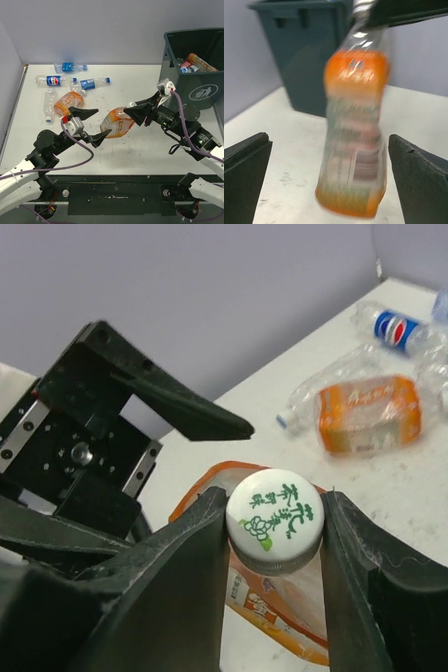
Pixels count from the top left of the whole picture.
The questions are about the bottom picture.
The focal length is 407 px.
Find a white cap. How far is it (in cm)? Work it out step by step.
Position in the image: (274, 518)
Endpoints: (275, 469), (275, 576)
Size in the image = 576 - 469 = 107 px
Physical size: about 3.1 cm
Depth = focal length * physical size / size in the image = 407 * 3.1 / 107 = 11.8 cm
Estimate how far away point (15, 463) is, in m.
0.23
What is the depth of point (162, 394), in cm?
25.8
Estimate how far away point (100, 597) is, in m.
0.04
